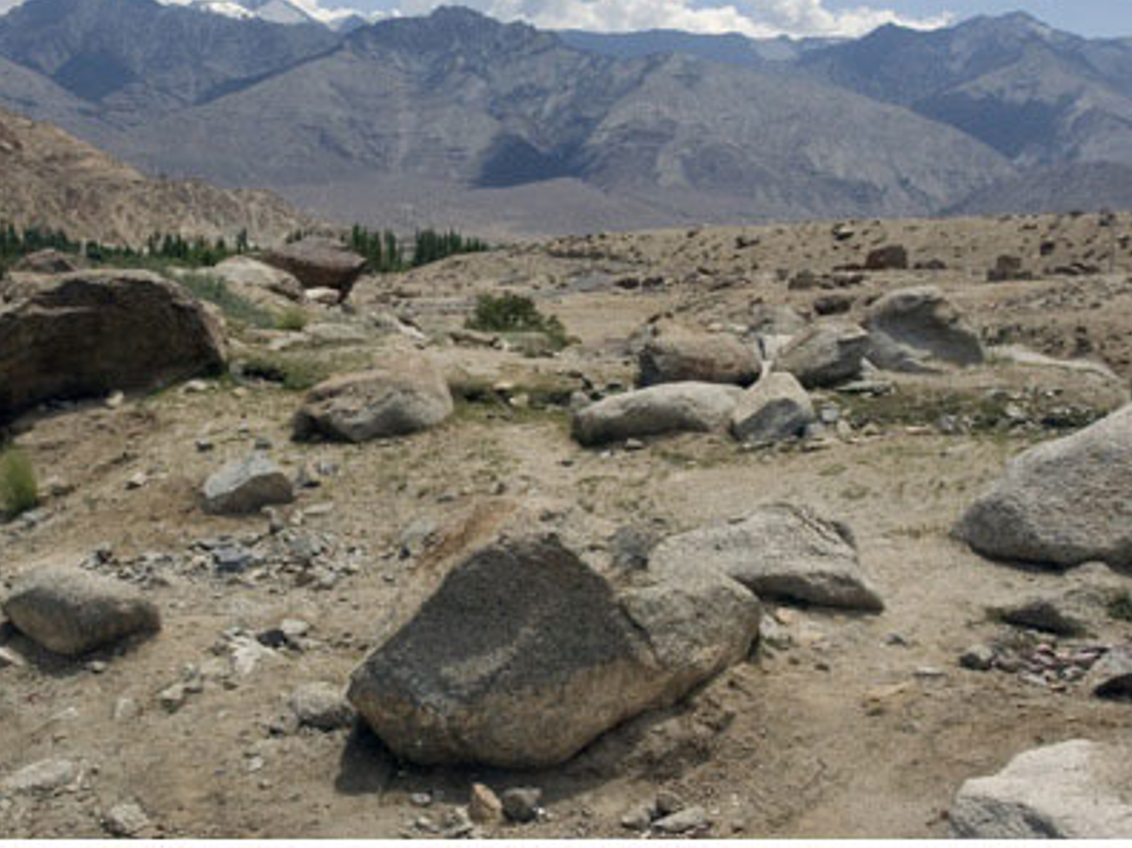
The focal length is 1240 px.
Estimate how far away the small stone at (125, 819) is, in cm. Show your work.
Edge pixels: (101, 820), (150, 821)
Physical span ≈ 28.5 cm
Span in pixels = sqrt((150 - 101)^2 + (821 - 820)^2) = 49 px
Depth = focal length * physical span / span in pixels = 1240 * 28.5 / 49 = 721.2 cm
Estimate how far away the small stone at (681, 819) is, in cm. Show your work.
Edge pixels: (653, 830), (707, 811)
Physical span ≈ 31.8 cm
Span in pixels = sqrt((707 - 653)^2 + (830 - 811)^2) = 57 px
Depth = focal length * physical span / span in pixels = 1240 * 31.8 / 57 = 691.8 cm
